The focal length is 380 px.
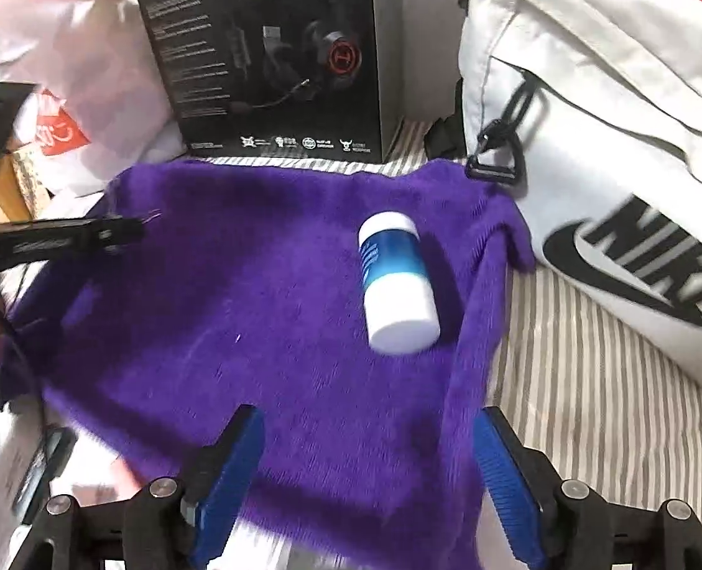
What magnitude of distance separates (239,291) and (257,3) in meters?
0.22

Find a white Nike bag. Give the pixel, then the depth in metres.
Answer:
[673,189], 0.128 metres

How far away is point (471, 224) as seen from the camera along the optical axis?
8.72 inches

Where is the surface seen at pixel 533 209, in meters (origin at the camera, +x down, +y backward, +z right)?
(-0.045, -0.198, 0.103)

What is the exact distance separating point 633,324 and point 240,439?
220 millimetres

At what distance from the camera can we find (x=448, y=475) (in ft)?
0.43

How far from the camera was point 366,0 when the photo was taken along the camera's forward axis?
8.23 inches

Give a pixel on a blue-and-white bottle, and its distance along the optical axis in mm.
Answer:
(397, 283), 189 mm

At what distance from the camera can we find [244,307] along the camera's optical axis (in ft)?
0.76

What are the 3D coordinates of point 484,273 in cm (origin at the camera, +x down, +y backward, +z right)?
(-0.7, -19.4, 7.1)

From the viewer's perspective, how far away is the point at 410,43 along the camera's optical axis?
30.6 centimetres

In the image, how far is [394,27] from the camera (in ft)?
0.87

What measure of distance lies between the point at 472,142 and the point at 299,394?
18.2 centimetres

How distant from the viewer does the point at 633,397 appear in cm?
17.0

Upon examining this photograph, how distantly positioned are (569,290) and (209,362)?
0.753 ft

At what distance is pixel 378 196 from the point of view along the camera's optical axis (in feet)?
0.80

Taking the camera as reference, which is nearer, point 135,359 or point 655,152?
point 655,152

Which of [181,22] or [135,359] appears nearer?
[135,359]

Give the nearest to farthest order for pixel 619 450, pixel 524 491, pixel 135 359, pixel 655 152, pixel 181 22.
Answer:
pixel 524 491
pixel 655 152
pixel 619 450
pixel 135 359
pixel 181 22
